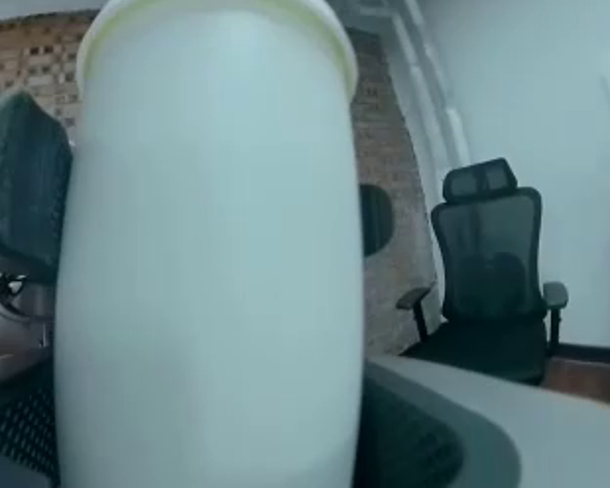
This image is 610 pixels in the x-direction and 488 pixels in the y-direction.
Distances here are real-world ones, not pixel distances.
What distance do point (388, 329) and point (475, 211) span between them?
35.60 inches

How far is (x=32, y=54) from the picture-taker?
2.701ft

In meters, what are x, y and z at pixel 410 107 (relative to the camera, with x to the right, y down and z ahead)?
(0.792, -0.940, 2.027)

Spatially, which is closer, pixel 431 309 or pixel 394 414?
pixel 394 414

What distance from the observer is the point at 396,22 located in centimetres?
164.3

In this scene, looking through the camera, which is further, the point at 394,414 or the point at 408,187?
the point at 408,187

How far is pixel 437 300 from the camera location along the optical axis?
218.1 cm

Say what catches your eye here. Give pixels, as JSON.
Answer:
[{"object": "cup", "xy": [207, 349]}]

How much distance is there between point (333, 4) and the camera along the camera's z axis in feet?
5.287

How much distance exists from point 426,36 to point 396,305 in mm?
1522

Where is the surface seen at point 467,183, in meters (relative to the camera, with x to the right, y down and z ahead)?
(0.785, -0.262, 1.400)

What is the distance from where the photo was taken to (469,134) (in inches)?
68.59

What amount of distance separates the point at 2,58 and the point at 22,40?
138 mm

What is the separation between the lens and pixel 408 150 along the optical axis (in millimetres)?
2098

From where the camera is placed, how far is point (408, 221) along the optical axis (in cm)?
205.1

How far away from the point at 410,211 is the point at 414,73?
88.6 cm

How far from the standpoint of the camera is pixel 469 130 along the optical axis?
1.732 m
